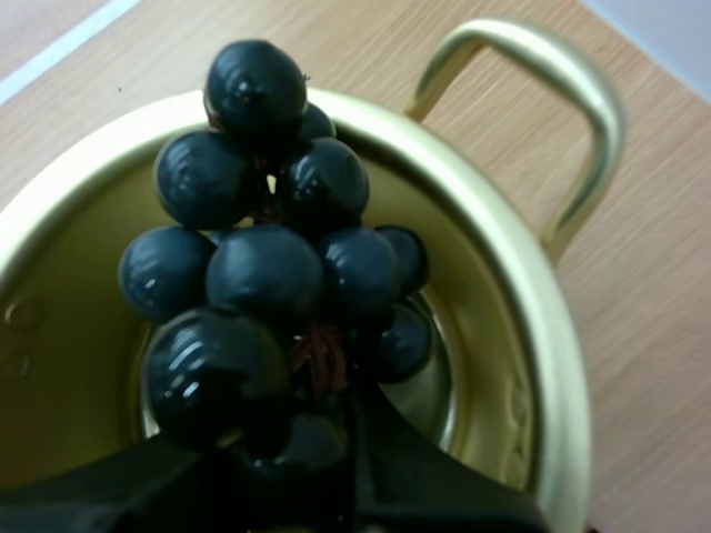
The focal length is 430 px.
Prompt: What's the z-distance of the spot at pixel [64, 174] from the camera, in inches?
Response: Around 4.8in.

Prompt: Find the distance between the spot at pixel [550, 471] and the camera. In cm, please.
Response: Around 8.7cm.

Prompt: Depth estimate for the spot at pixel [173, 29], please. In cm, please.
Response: Around 22.0cm.

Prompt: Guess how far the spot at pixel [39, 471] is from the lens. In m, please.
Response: Around 0.130m.

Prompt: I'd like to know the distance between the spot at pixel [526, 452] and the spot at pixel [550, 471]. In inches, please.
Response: Around 0.3in.

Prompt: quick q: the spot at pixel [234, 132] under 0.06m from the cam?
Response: Nope.

